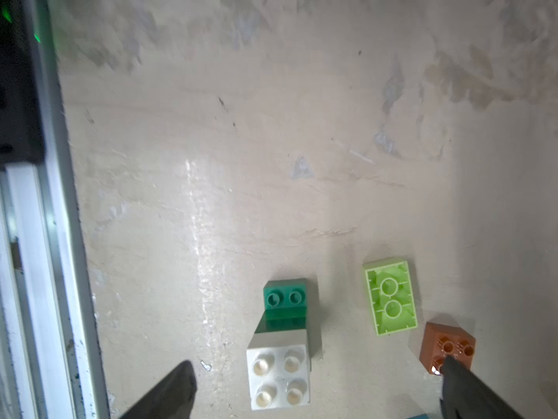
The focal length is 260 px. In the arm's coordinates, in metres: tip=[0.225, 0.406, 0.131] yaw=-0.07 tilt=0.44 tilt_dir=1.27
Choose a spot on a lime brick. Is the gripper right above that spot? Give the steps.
Lime brick: at (392, 298)
Where the gripper would land: (305, 301)
Error right in the image ≈ 0.066 m
Error up in the image ≈ 0.001 m
Image right, in the arm's axes = (cos(yaw), sin(yaw)) = (cos(-0.07), sin(-0.07)) = (0.998, -0.070)
Image up, in the arm's axes = (-sin(yaw), cos(yaw)) = (0.070, 0.998)
Move = error right × image right + error up × image up = 0.066 × (0.998, -0.070) + 0.001 × (0.070, 0.998) = (0.066, -0.004) m
Target = tip + move = (0.225, 0.406) + (0.066, -0.004) = (0.291, 0.402) m
Distance to move = √(0.066² + (-0.004)²) = 0.066 m
Lined up (within 0.02 m)? 0.066 ≥ 0.02, so no
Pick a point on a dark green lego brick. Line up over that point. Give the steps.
Dark green lego brick: at (286, 300)
Where the gripper would land: (305, 301)
Error right in the image ≈ -0.013 m
Error up in the image ≈ 0.000 m
Image right, in the arm's axes = (cos(yaw), sin(yaw)) = (cos(-0.07), sin(-0.07)) = (0.998, -0.070)
Image up, in the arm's axes = (-sin(yaw), cos(yaw)) = (0.070, 0.998)
Move = error right × image right + error up × image up = -0.013 × (0.998, -0.070) + 0.000 × (0.070, 0.998) = (-0.013, 0.001) m
Target = tip + move = (0.225, 0.406) + (-0.013, 0.001) = (0.212, 0.407) m
Distance to move = √((-0.013)² + 0.001²) = 0.013 m
Lined up already (within 0.02 m)? 0.013 < 0.02, so yes
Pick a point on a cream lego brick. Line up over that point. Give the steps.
Cream lego brick: at (278, 376)
Where the gripper would land: (305, 301)
Error right in the image ≈ -0.016 m
Error up in the image ≈ -0.022 m
Image right, in the arm's axes = (cos(yaw), sin(yaw)) = (cos(-0.07), sin(-0.07)) = (0.998, -0.070)
Image up, in the arm's axes = (-sin(yaw), cos(yaw)) = (0.070, 0.998)
Move = error right × image right + error up × image up = -0.016 × (0.998, -0.070) + (-0.022) × (0.070, 0.998) = (-0.018, -0.021) m
Target = tip + move = (0.225, 0.406) + (-0.018, -0.021) = (0.207, 0.385) m
Distance to move = √((-0.018)² + (-0.021)²) = 0.028 m
Lined up already (within 0.02 m)? 0.028 ≥ 0.02, so no
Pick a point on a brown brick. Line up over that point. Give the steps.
Brown brick: at (446, 345)
Where the gripper would land: (305, 301)
Error right in the image ≈ 0.110 m
Error up in the image ≈ -0.033 m
Image right, in the arm's axes = (cos(yaw), sin(yaw)) = (cos(-0.07), sin(-0.07)) = (0.998, -0.070)
Image up, in the arm's axes = (-sin(yaw), cos(yaw)) = (0.070, 0.998)
Move = error right × image right + error up × image up = 0.110 × (0.998, -0.070) + (-0.033) × (0.070, 0.998) = (0.107, -0.041) m
Target = tip + move = (0.225, 0.406) + (0.107, -0.041) = (0.332, 0.365) m
Distance to move = √(0.107² + (-0.041)²) = 0.115 m
Lined up already (within 0.02 m)? 0.115 ≥ 0.02, so no
